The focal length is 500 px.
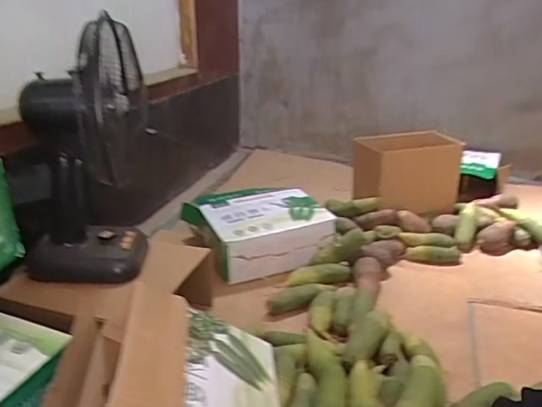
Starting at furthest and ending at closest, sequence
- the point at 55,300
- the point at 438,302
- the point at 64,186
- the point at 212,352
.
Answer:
1. the point at 438,302
2. the point at 64,186
3. the point at 55,300
4. the point at 212,352

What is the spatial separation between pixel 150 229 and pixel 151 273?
0.62 metres

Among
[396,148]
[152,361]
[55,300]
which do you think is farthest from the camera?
[396,148]

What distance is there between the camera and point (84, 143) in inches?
39.02

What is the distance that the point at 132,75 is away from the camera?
1186 mm

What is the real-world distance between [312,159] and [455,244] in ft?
3.71

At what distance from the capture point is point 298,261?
1508 millimetres

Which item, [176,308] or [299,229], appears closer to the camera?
[176,308]

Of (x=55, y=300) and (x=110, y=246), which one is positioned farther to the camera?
(x=110, y=246)

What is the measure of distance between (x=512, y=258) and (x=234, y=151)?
1462 millimetres

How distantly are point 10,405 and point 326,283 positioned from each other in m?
0.91

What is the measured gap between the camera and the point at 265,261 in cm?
145.9

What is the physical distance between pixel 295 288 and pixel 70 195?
0.61m

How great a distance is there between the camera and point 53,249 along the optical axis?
112.0 cm

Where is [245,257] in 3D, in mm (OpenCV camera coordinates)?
(-73, 154, 1420)

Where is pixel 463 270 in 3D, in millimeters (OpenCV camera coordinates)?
(598, 208, 1555)

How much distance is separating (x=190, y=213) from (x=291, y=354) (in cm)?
73.0

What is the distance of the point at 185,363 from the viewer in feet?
2.42

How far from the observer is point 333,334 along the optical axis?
1.18m

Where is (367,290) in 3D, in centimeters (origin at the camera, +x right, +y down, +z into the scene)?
(25.7, 23.1, 133.4)

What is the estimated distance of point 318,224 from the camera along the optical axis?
151.4 centimetres

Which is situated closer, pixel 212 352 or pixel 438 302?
pixel 212 352

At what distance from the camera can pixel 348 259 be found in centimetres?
150.2
